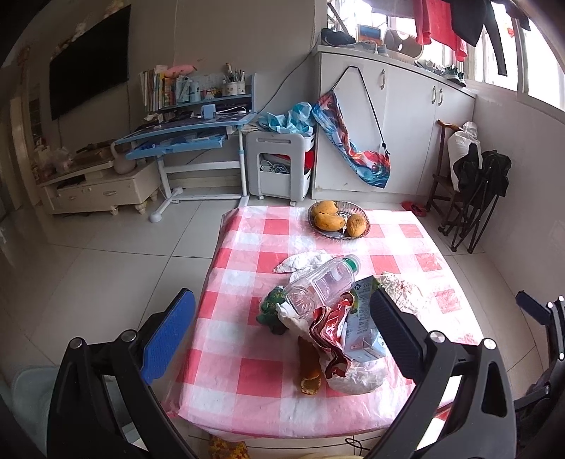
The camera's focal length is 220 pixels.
Can you tell if the red-checked tablecloth at 247,370 is more than 36 cm away from the camera?
no
Can you tell if the white cart at 278,165 is more than 260 cm away from the camera?
no
Can you tell if the light blue carton at 363,335 is more than 10 cm away from the camera?
yes
